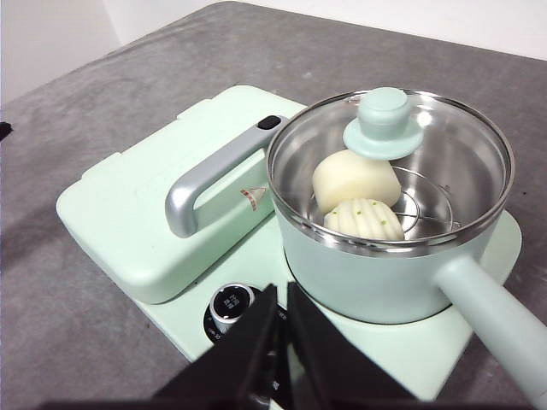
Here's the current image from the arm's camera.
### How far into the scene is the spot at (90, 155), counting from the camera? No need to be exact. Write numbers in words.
Fifty-six centimetres.

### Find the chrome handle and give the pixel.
(214, 175)

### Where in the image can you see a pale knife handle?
Pale knife handle not found.

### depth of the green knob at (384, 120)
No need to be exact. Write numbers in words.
Twenty-three centimetres.

